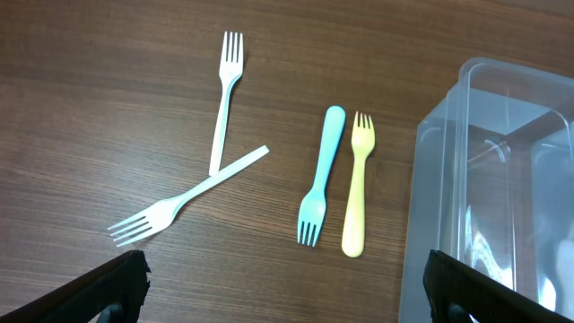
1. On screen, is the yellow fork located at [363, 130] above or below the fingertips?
In the photo, the yellow fork located at [363, 130] is above the fingertips.
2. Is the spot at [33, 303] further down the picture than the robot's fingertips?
Yes.
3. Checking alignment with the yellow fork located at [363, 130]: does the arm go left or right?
The side of the gripper that the yellow fork located at [363, 130] is on is the right.
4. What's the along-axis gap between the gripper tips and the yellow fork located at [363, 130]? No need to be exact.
Looking down the gripper's axis, the fingertips are behind the yellow fork located at [363, 130] by 236 millimetres.
